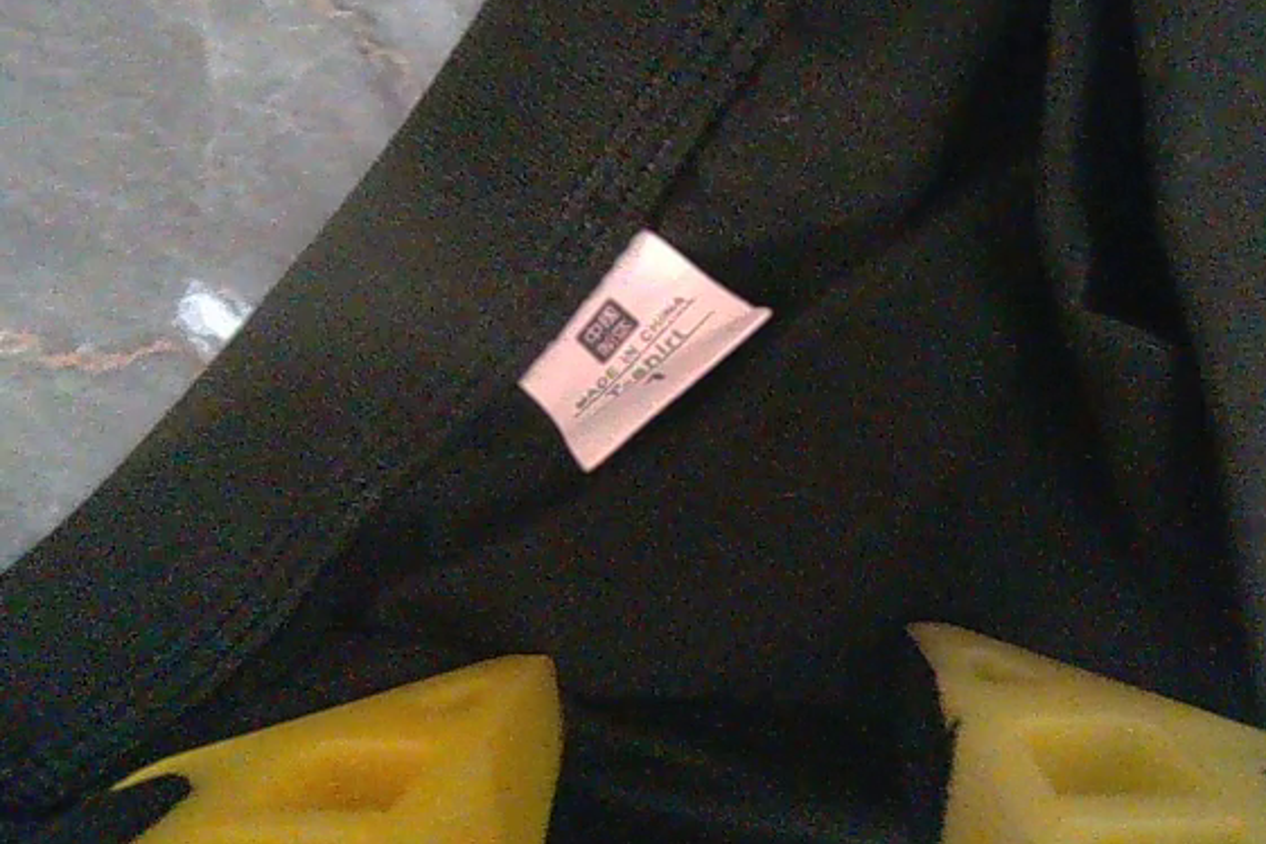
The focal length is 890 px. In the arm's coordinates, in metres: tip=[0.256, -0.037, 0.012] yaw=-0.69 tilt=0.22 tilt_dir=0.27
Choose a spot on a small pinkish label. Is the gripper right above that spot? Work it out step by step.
Small pinkish label: pixel (642, 350)
Spot straight below the gripper: (717, 647)
Gap right in the image ≈ -0.007 m
Gap up in the image ≈ 0.035 m
Image right, in the arm's axes = (cos(yaw), sin(yaw)) = (cos(-0.69), sin(-0.69)) = (0.771, -0.637)
Image up, in the arm's axes = (-sin(yaw), cos(yaw)) = (0.637, 0.771)
Move = gap right * image right + gap up * image up = -0.007 * (0.771, -0.637) + 0.035 * (0.637, 0.771) = (0.017, 0.031) m
Goal = tip + move = (0.256, -0.037) + (0.017, 0.031) = (0.273, -0.006) m
Length of the move = sqrt(0.017^2 + 0.031^2) = 0.035 m
Lined up (within 0.02 m)? 0.035 >= 0.02, so no
